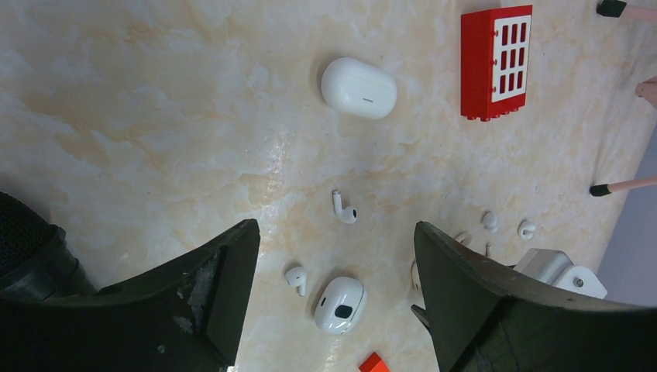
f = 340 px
Question: Looking down from my wrist, is the cream charging case at x=359, y=88 off to my left?
1: No
2: Yes
Answer: 1

Question: How far forward must the end effector still travel before its fingertips draw level with the cream charging case at x=359, y=88?
1: 8.4 centimetres
2: 13.3 centimetres
3: 33.1 centimetres
4: 21.0 centimetres
Answer: 2

Question: Is the white earbud at x=345, y=213 positioned less than 20 centimetres from the arm's fingertips?
1: Yes
2: No
Answer: 1

Question: How far sideways must you move the gripper to be aligned with the red block at x=496, y=27?
1: right: 14.4 centimetres
2: left: 14.4 centimetres
Answer: 1

Question: how far till the fingertips are even with the red block at x=496, y=27
1: 13.2 centimetres
2: 21.6 centimetres
Answer: 2

